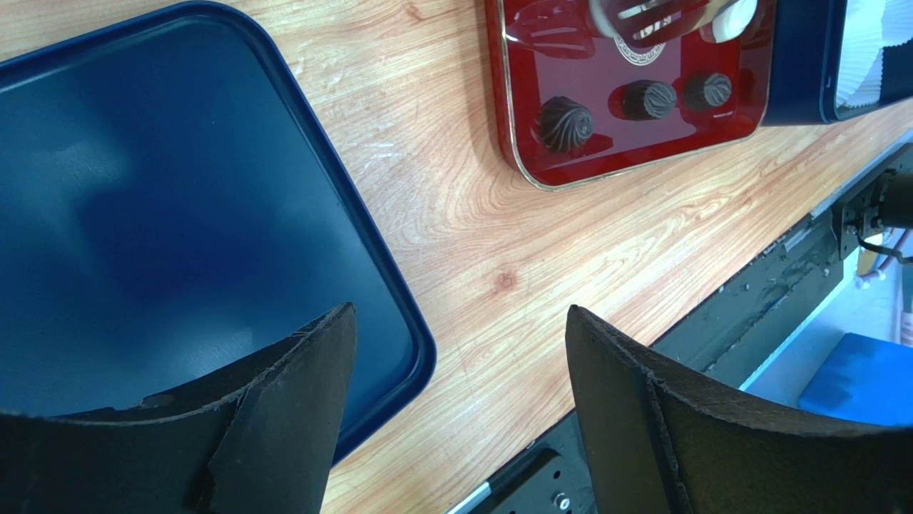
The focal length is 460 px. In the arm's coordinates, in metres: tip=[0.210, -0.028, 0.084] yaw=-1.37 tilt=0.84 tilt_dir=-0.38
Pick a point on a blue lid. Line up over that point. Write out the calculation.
Blue lid: pixel (191, 238)
Spot straight below the gripper: (372, 271)
Error right in the picture: about -0.072 m
Error up in the picture: about 0.021 m
Picture right, in the arm's axes = (cos(yaw), sin(yaw)) = (cos(-1.37), sin(-1.37)) = (0.199, -0.980)
Picture up, in the arm's axes = (-sin(yaw), cos(yaw)) = (0.980, 0.199)
Move = error right * picture right + error up * picture up = -0.072 * (0.199, -0.980) + 0.021 * (0.980, 0.199) = (0.006, 0.075) m
Goal = tip + move = (0.210, -0.028) + (0.006, 0.075) = (0.216, 0.047) m
Length of the move = sqrt(0.006^2 + 0.075^2) = 0.075 m
Lined up to begin with (within 0.02 m)? 0.075 >= 0.02, so no
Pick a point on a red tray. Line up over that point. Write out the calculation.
Red tray: pixel (556, 59)
Spot straight below the gripper: (372, 271)
Error right in the picture: about 0.105 m
Error up in the picture: about 0.105 m
Picture right, in the arm's axes = (cos(yaw), sin(yaw)) = (cos(-1.37), sin(-1.37)) = (0.199, -0.980)
Picture up, in the arm's axes = (-sin(yaw), cos(yaw)) = (0.980, 0.199)
Move = error right * picture right + error up * picture up = 0.105 * (0.199, -0.980) + 0.105 * (0.980, 0.199) = (0.124, -0.082) m
Goal = tip + move = (0.210, -0.028) + (0.124, -0.082) = (0.334, -0.110) m
Length of the move = sqrt(0.124^2 + (-0.082)^2) = 0.149 m
Lined up to begin with (within 0.02 m)? 0.149 >= 0.02, so no
